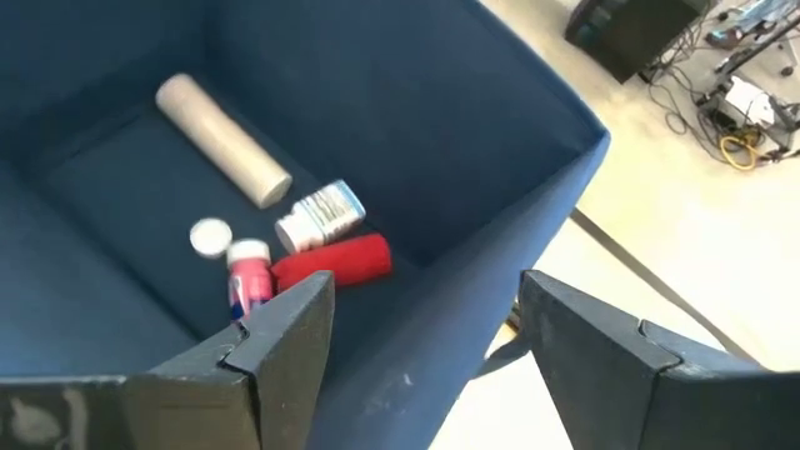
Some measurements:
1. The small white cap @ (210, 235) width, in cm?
4.0cm
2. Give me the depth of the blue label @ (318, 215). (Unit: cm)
40.5cm
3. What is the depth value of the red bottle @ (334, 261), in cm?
38.8cm
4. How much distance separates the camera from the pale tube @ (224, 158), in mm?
403mm
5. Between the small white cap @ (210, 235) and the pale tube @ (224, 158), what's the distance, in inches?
3.1in
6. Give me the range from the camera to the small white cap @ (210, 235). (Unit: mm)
382mm
